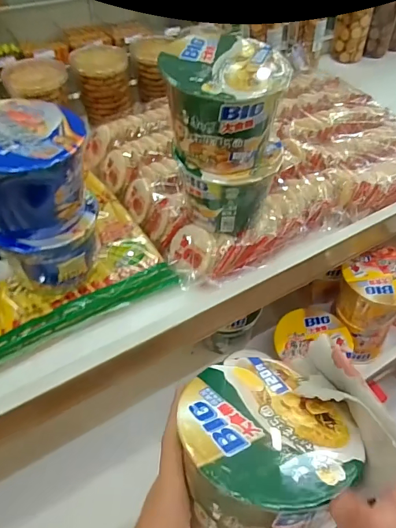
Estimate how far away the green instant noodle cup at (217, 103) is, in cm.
48.4
